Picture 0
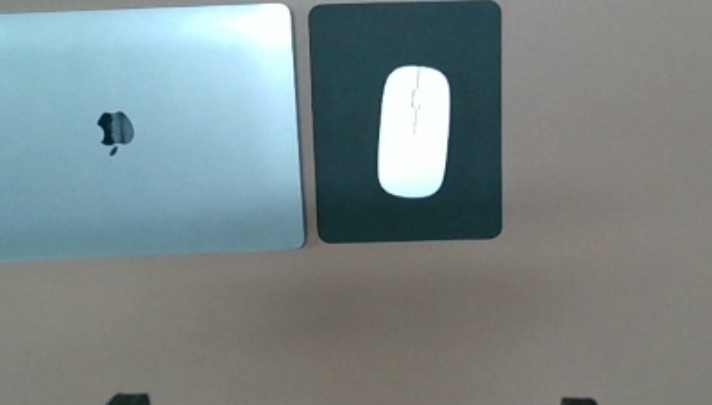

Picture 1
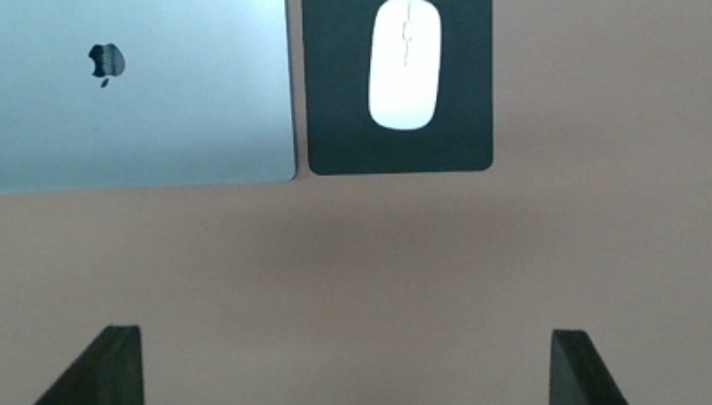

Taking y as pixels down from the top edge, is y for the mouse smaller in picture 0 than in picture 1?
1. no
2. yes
1
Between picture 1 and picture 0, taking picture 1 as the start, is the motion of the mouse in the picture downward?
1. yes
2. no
1
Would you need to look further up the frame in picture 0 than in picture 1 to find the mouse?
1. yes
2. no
2
